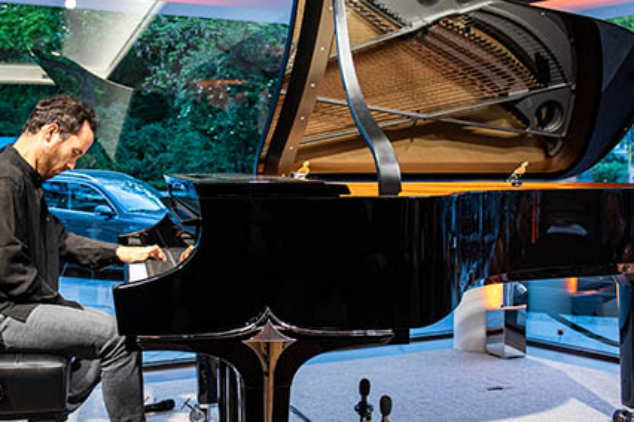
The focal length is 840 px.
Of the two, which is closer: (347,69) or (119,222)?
(347,69)

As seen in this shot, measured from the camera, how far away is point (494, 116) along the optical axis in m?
3.72

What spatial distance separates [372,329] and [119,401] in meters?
0.96

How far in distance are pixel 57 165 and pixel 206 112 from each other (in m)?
1.92

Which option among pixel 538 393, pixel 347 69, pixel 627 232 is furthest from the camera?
pixel 538 393

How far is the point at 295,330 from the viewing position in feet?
7.45

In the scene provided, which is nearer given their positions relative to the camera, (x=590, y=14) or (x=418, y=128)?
(x=418, y=128)

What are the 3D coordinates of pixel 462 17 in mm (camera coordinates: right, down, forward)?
(587, -787, 3417)

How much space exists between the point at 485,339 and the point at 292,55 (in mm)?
2750

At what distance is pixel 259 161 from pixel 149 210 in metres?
1.59

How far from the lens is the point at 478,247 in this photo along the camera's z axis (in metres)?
2.70

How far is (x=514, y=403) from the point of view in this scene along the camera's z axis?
4133 mm

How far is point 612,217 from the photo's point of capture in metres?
3.28

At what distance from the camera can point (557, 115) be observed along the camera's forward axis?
3821mm

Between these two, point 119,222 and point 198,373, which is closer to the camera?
point 198,373

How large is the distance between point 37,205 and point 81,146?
263 mm

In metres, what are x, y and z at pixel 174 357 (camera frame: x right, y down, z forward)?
(-0.82, 0.84, 4.81)

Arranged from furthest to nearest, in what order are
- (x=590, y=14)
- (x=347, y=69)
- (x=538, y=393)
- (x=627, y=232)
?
1. (x=590, y=14)
2. (x=538, y=393)
3. (x=627, y=232)
4. (x=347, y=69)

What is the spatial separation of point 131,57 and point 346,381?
6.89 feet

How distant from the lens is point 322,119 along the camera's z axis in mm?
3318

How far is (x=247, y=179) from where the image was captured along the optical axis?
263cm

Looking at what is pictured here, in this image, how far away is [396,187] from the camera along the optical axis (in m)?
2.45

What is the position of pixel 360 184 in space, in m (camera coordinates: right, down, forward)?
(0.18, -0.11, 3.42)
